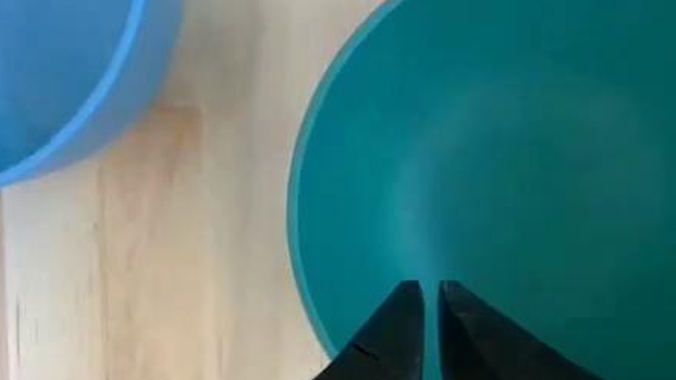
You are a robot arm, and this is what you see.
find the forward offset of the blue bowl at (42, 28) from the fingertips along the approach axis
~12.5 cm
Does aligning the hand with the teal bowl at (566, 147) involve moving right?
yes
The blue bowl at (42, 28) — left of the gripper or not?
yes
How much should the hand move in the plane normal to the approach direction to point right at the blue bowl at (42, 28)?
left: 15.5 cm, up: 6.2 cm
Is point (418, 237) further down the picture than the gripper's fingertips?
no
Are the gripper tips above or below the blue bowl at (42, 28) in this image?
below
